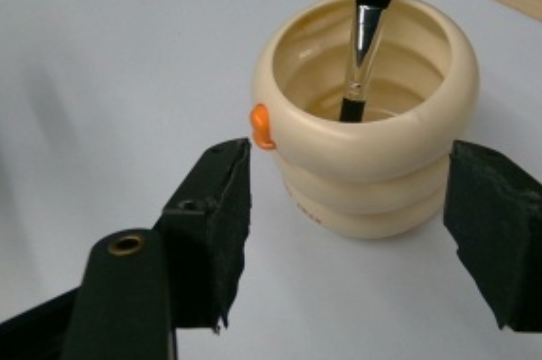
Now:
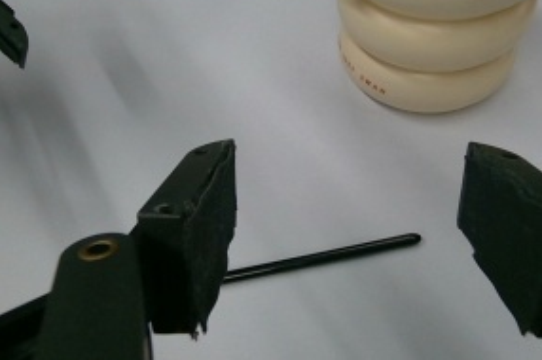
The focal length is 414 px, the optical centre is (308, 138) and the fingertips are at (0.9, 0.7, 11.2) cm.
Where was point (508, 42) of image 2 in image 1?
[434, 185]
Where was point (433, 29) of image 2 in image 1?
[351, 185]
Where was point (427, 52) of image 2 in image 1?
[350, 202]
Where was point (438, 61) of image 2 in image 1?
[364, 207]
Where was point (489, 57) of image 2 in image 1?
[416, 199]
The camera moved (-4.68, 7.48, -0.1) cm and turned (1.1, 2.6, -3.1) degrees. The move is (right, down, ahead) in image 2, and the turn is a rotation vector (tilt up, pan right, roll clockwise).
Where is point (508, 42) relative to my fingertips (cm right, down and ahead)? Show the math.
Match in image 1: (434, 185)
Lens distortion: small
With the camera's turn undone = (434, 185) rotated by (-1.1, -2.6, 3.1) degrees = (411, 199)
Shift in y = 199 - 42 = 157 px
Pixels from centre = 199 - 138 = 61 px
Depth = (focal length * move down - pixels from centre * move ahead) / shift = (414 * 7.48 - 61 * (-0.1)) / 157 = (3096.72 - (-6.1)) / 157 = 3102.82 / 157 = 19.8 cm
Right of the camera = (x - centre x) * depth / focal length = (508 - 308) * 19.8 / 414 = 9.6 cm
Down from the camera = (y - centre y) * depth / focal length = (42 - 138) * 19.8 / 414 = -4.6 cm
Offset = (right, down, depth) - fingertips = (9.6, -4.6, 19.8) - (0.9, 0.7, 11.2) = (8.7, -5.3, 8.6) cm
Would the fingertips close on that exact spot? no
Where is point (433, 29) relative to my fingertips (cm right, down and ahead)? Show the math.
Match in image 1: (351, 185)
Lens distortion: small
With the camera's turn undone = (351, 185) rotated by (-1.1, -2.6, 3.1) degrees = (329, 195)
Shift in y = 195 - 29 = 166 px
Pixels from centre = 195 - 138 = 57 px
Depth = (focal length * move down - pixels from centre * move ahead) / shift = (414 * 7.48 - 57 * (-0.1)) / 166 = (3096.72 - (-5.7)) / 166 = 3102.42 / 166 = 18.7 cm
Right of the camera = (x - centre x) * depth / focal length = (433 - 308) * 18.7 / 414 = 5.6 cm
Down from the camera = (y - centre y) * depth / focal length = (29 - 138) * 18.7 / 414 = -4.9 cm
Offset = (right, down, depth) - fingertips = (5.6, -4.9, 18.7) - (0.9, 0.7, 11.2) = (4.7, -5.6, 7.5) cm
Would the fingertips close on that exact spot? no
